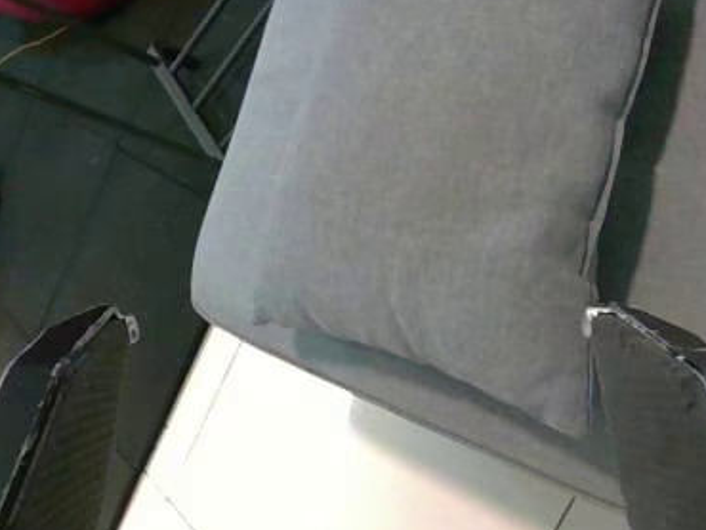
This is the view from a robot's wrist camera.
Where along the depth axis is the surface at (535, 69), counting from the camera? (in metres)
0.49
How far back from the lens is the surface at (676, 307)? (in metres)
0.51
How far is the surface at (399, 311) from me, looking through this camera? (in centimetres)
53
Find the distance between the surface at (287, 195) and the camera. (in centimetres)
61
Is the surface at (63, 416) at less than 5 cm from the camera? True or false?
False
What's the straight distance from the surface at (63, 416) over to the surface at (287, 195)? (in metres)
0.54
